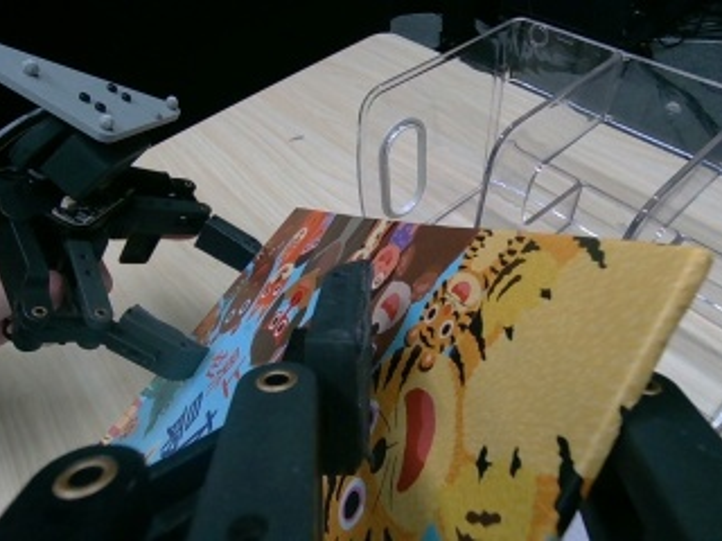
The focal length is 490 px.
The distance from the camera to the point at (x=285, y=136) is 0.509 meters.
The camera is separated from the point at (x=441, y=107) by 0.326 meters.
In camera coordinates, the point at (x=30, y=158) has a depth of 0.220 meters.
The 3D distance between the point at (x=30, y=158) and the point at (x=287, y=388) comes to 0.211 meters.
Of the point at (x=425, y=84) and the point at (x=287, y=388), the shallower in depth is the point at (x=287, y=388).
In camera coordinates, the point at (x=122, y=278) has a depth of 0.413 meters.
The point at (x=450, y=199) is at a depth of 0.421 meters.
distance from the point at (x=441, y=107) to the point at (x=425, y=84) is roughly 0.028 meters
